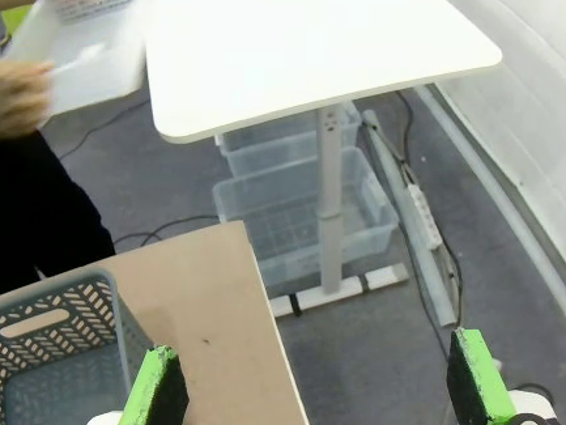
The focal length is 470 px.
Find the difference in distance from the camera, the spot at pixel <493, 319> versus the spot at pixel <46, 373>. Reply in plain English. By about 89.4 centimetres.
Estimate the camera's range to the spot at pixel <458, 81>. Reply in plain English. That's 176.4 centimetres.
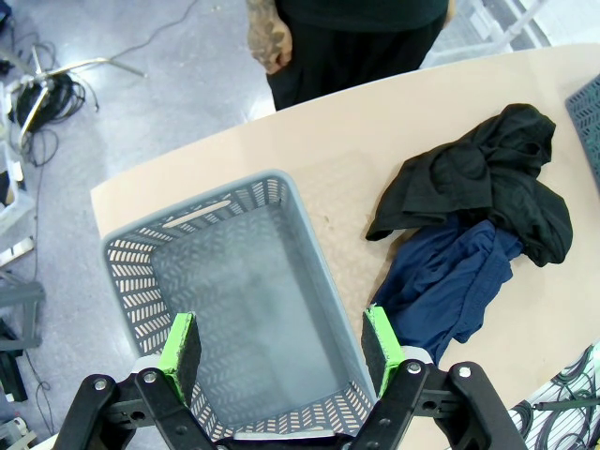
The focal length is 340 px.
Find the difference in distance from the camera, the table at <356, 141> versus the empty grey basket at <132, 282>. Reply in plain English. By about 10.9 centimetres.
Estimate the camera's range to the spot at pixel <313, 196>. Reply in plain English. That's 46.3 centimetres.
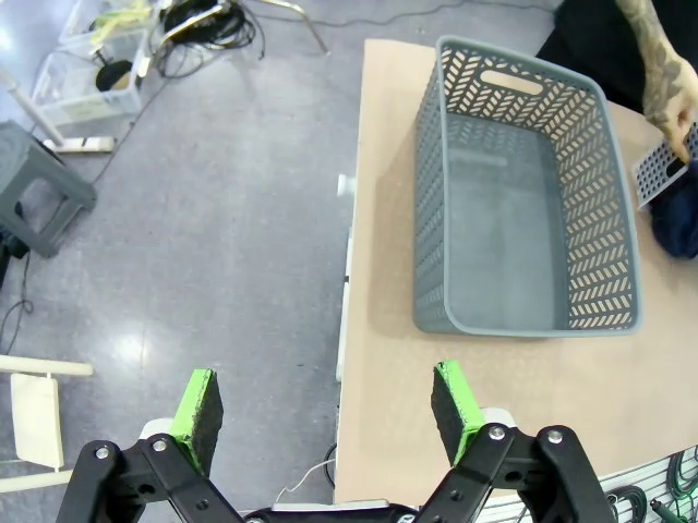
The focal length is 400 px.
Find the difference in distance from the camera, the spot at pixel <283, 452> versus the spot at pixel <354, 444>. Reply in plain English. By about 77.8 centimetres.
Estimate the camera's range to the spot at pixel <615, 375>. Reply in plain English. That's 42.7 centimetres.
